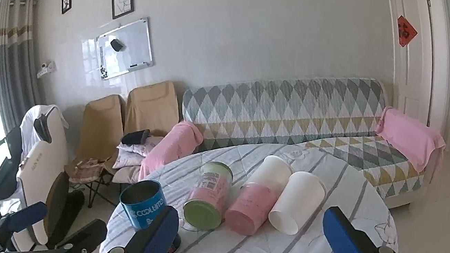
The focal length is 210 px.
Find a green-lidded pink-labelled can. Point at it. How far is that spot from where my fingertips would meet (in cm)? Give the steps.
Where the fingertips would meet: at (252, 211), depth ≈ 12.9 cm
Green-lidded pink-labelled can: at (202, 210), depth ≈ 31.4 cm
Ahead = object depth − fingertip depth = 31.4 − 12.9 = 18.5 cm
Right of the fingertips ≈ -7.5 cm
Down from the fingertips ≈ 5.1 cm
Total distance = √(ahead² + right² + down²) = √(18.5² + (-7.5)² + 5.1²) = 20.6 cm
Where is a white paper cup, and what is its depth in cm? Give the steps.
Location: (304, 193)
Edges: (281, 232), (314, 175)
Span in the image = √((314 − 281)² + (232 − 175)²) = 66 px
Physical span ≈ 10.4 cm
Distance from the camera = focal length × physical span / span in the image = 210 × 10.4 / 66 = 33.1 cm
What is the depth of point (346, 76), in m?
1.535
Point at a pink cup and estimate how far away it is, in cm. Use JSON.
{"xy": [246, 215], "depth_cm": 29.7}
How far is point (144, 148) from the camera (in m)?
1.339
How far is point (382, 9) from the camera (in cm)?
126.4
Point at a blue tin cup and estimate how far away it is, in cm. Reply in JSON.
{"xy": [143, 211], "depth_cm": 24.3}
